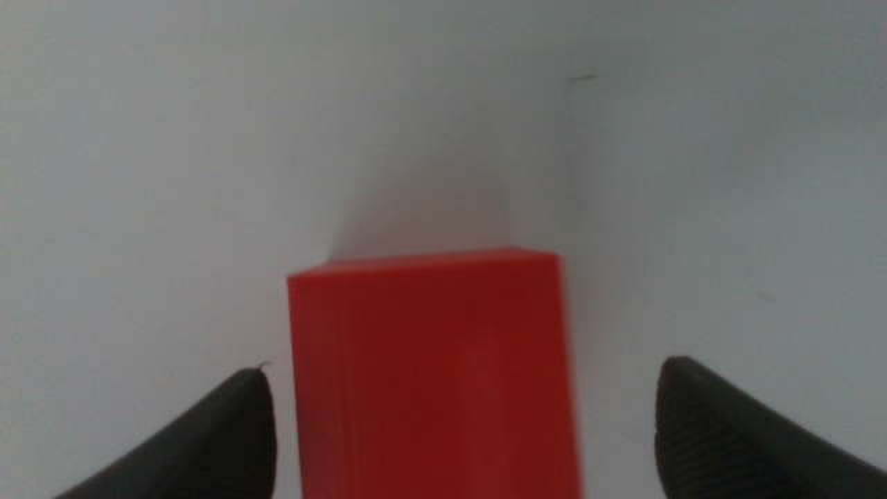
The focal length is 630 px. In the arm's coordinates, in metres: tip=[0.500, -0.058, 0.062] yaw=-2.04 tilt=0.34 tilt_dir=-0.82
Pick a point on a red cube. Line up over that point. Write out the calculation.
Red cube: at (431, 373)
Going straight down, the gripper lands at: (453, 392)
Offset right in the image ≈ -0.005 m
Offset up in the image ≈ 0.004 m
Image right, in the arm's axes = (cos(yaw), sin(yaw)) = (cos(-2.04), sin(-2.04)) = (-0.452, -0.892)
Image up, in the arm's axes = (-sin(yaw), cos(yaw)) = (0.892, -0.452)
Move = offset right · image right + offset up · image up = -0.005 · (-0.452, -0.892) + 0.004 · (0.892, -0.452) = (0.006, 0.003) m
Target = tip + move = (0.500, -0.058) + (0.006, 0.003) = (0.506, -0.055) m
Distance to move = √(0.006² + 0.003²) = 0.007 m
Lined up already (within 0.02 m)? 0.007 < 0.02, so yes
